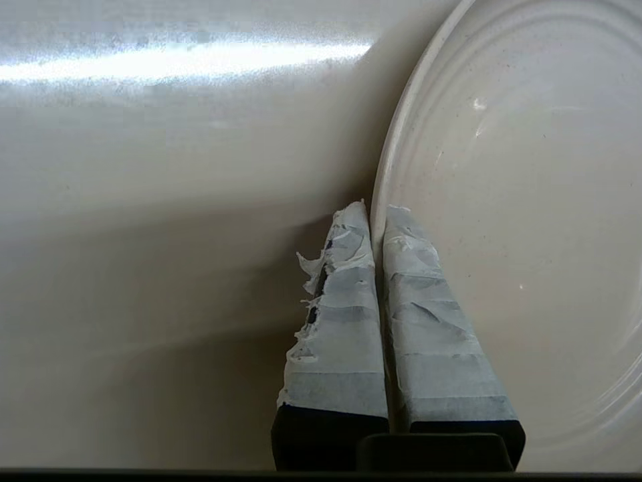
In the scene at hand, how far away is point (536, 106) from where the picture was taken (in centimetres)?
13.1

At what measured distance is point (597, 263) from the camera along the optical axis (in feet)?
0.50

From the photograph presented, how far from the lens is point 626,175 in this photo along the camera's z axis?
0.15 meters

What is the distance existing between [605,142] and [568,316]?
0.205 ft

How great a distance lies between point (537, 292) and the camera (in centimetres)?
14.9

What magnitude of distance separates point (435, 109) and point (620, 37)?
0.219 ft

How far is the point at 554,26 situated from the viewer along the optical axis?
0.417ft

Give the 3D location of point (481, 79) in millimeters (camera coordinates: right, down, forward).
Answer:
(47, -47, 124)

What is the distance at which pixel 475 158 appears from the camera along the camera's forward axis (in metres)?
0.13

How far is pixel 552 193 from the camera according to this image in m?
0.14

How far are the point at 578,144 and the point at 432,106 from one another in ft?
0.19

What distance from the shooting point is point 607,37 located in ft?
0.42

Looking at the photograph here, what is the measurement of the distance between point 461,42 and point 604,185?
0.07m

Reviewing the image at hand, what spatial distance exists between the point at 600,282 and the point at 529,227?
0.04 m

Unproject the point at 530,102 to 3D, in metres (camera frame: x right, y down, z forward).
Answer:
(0.065, -0.042, 0.131)

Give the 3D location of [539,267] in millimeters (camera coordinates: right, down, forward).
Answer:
(76, 9, 147)

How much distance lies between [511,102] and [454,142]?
0.02 metres

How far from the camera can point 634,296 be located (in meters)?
0.16
